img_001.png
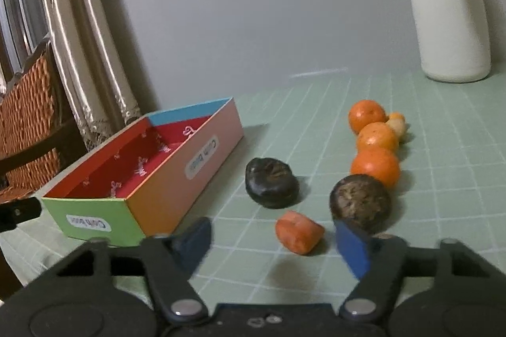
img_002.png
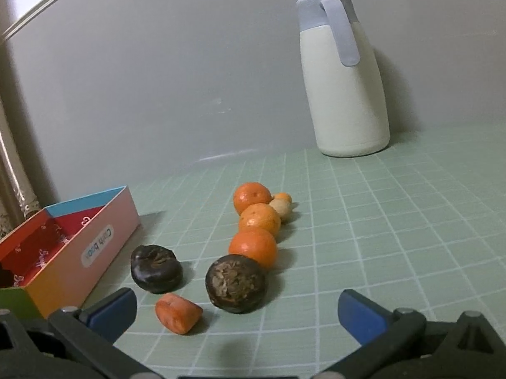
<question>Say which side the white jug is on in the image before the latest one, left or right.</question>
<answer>Right</answer>
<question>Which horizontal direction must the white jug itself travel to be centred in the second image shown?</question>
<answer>Left</answer>
